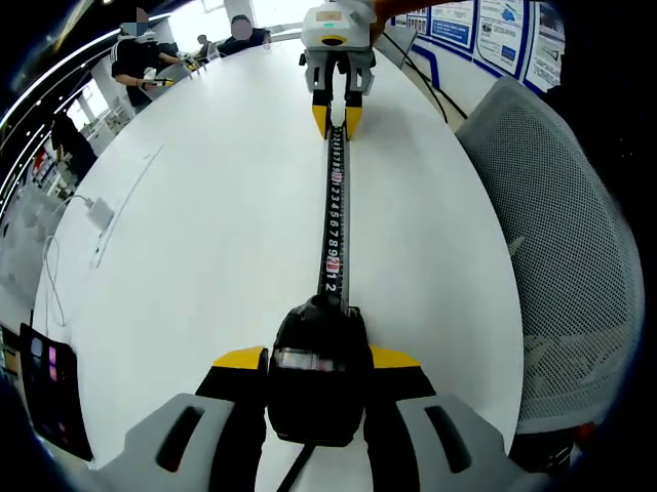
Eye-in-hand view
Give me the range from the camera to the surface at (x=395, y=238). Measure in cm. Number only.
Answer: 20.0
how far away is the surface at (x=273, y=302) from the surface at (x=147, y=254)
Measure in cm. Number only.
Answer: 19.3
Distance from the surface at (x=269, y=98) to the surface at (x=318, y=222)? Measure in cm. Number only.
Answer: 36.6
closer one? the surface at (x=269, y=98) / the surface at (x=185, y=156)
Answer: surface at (x=185, y=156)
Check whether the distance from the camera to the surface at (x=177, y=186) exceeds 54 centimetres.
Answer: No.
